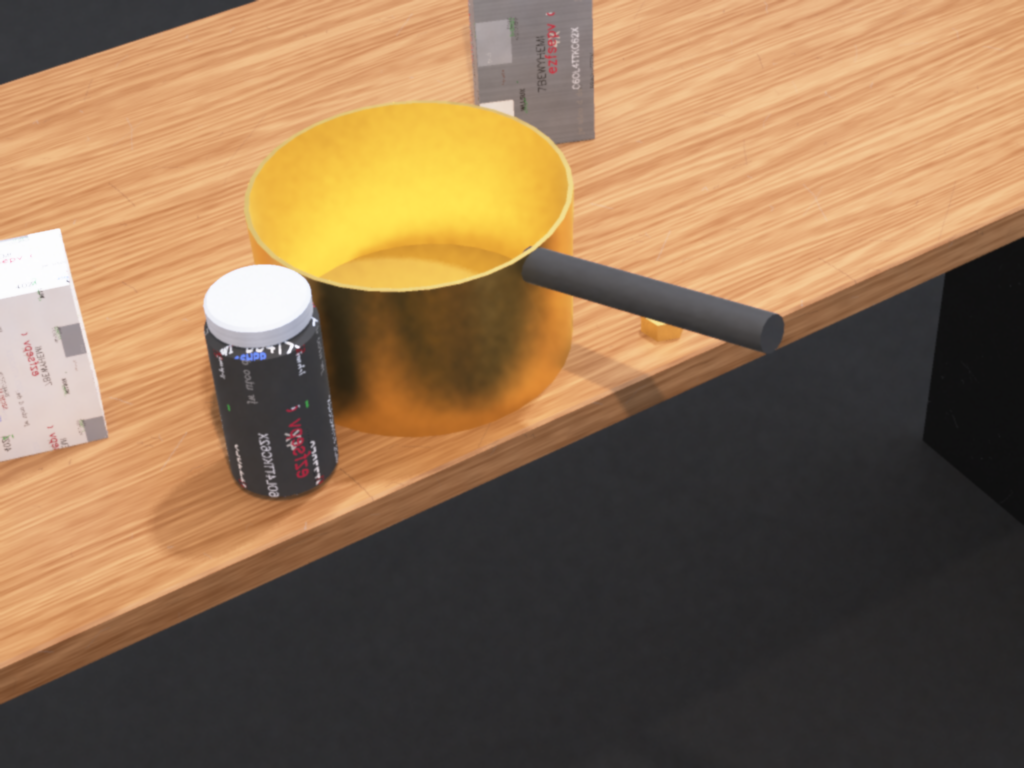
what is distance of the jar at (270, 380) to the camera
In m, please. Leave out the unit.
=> 1.0
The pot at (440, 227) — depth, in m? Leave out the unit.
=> 1.3
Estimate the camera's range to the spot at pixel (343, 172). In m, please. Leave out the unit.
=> 1.2
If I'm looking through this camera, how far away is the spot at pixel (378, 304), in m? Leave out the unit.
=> 1.1
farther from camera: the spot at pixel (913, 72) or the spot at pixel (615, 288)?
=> spot at pixel (913, 72)
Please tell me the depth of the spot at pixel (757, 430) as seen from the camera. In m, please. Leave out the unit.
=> 2.5
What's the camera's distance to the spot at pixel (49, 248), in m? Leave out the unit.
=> 1.1
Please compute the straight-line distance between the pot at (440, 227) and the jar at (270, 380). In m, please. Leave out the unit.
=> 0.3
